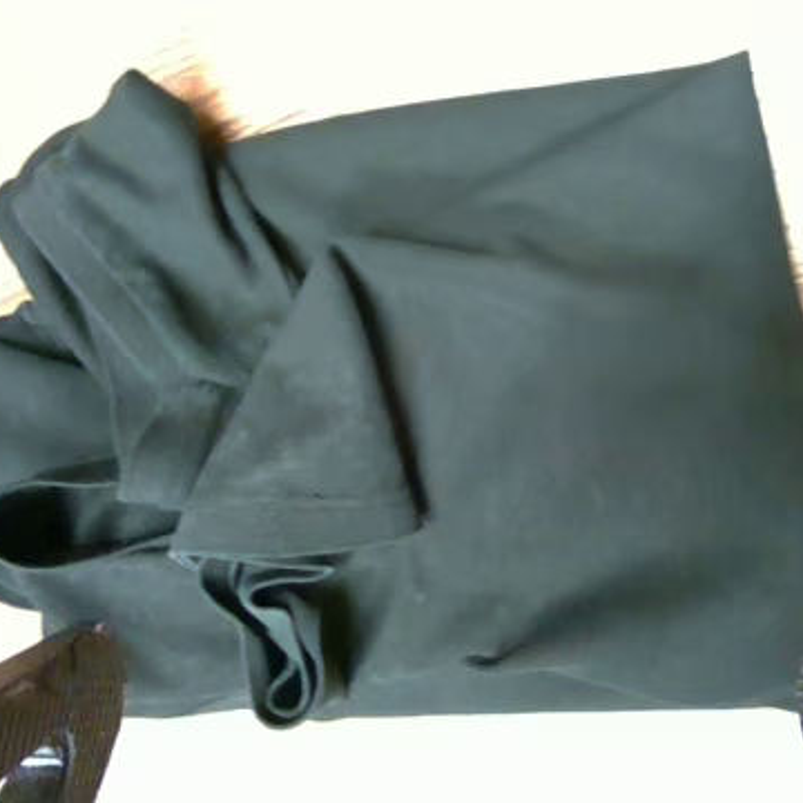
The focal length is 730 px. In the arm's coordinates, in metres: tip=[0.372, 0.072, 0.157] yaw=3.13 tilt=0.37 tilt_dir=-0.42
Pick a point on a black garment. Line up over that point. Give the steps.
Black garment: at (384, 415)
Going straight down, the gripper lands at: (621, 382)
Offset right in the image ≈ -0.076 m
Offset up in the image ≈ -0.015 m
Image right, in the arm's axes = (cos(yaw), sin(yaw)) = (cos(3.13), sin(3.13)) = (-1.000, 0.012)
Image up, in the arm's axes = (-sin(yaw), cos(yaw)) = (-0.012, -1.000)
Move = offset right × image right + offset up × image up = -0.076 × (-1.000, 0.012) + (-0.015) × (-0.012, -1.000) = (0.076, 0.014) m
Goal = tip + move = (0.372, 0.072) + (0.076, 0.014) = (0.448, 0.086) m
Length of the move = √(0.076² + 0.014²) = 0.077 m
Lined up before moving (within 0.02 m)? 0.077 ≥ 0.02, so no
